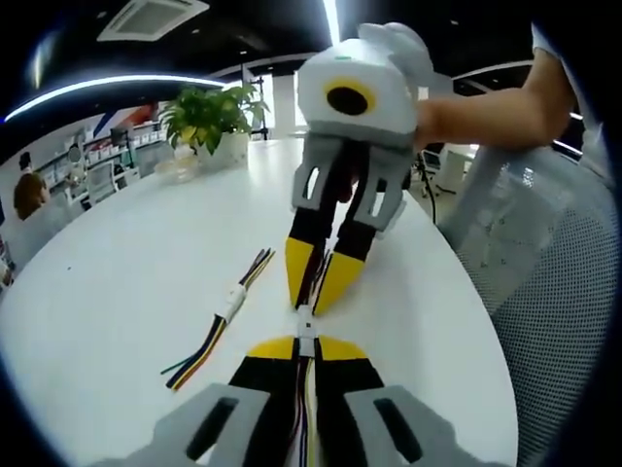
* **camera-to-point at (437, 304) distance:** 0.141 m
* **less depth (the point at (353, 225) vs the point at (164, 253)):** The point at (353, 225)
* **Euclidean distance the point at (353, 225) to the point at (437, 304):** 0.101 m
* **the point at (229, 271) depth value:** 0.184 m
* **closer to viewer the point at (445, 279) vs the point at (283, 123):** The point at (445, 279)
